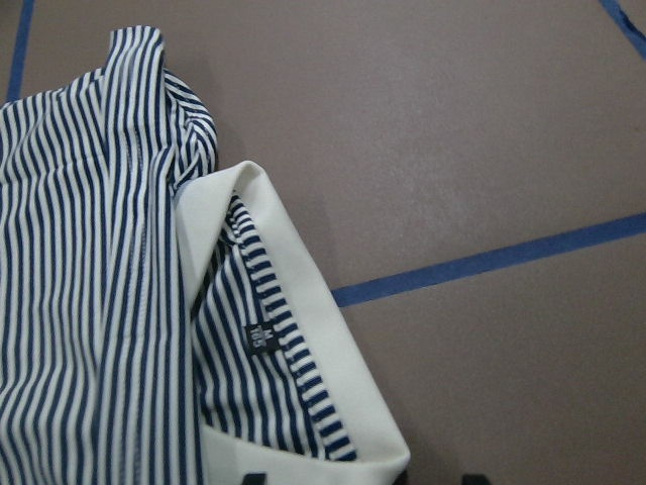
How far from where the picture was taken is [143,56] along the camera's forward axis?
268 mm

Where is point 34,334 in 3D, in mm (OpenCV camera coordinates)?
(-138, 45, 222)

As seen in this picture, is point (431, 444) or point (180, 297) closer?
point (431, 444)

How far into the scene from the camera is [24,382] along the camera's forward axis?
21.1 centimetres

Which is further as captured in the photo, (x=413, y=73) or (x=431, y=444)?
(x=413, y=73)

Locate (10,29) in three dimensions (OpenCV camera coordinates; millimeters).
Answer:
(-248, -167, 367)

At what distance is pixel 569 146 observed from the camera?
0.239m

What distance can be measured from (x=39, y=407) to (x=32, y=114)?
0.176 metres

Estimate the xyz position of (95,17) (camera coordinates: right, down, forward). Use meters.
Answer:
(-0.175, -0.171, 0.356)

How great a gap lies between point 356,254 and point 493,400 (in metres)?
0.088

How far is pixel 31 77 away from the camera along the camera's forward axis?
13.13 inches

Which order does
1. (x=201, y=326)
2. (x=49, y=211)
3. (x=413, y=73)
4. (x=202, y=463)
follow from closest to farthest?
(x=202, y=463) → (x=201, y=326) → (x=49, y=211) → (x=413, y=73)

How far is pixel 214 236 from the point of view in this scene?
225 mm

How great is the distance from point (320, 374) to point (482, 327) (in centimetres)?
7.4

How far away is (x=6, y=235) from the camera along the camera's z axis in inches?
9.76

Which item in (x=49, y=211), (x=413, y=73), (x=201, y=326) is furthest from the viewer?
(x=413, y=73)

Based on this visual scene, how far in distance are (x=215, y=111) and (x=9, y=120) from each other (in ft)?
0.409

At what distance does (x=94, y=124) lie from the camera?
262 millimetres

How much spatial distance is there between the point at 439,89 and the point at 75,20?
286 mm

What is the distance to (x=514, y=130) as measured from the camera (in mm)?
248

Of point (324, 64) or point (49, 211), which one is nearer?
point (49, 211)

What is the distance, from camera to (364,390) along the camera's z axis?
19.4 centimetres

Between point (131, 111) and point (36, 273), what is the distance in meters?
0.098
